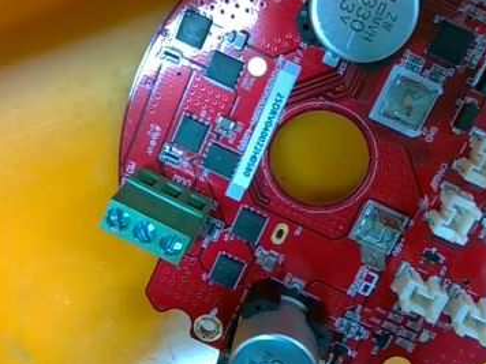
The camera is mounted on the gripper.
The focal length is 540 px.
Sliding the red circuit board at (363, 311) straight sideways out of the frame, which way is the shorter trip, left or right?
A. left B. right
B. right
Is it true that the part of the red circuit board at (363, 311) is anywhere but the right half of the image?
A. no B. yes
A. no
